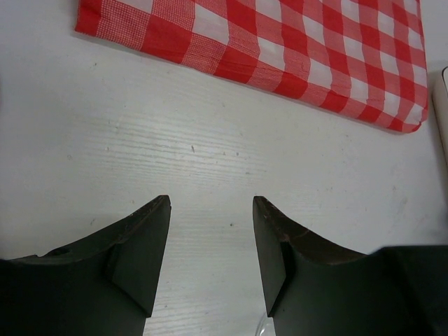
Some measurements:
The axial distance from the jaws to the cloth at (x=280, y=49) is 0.173 m.
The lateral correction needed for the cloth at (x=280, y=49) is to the right.
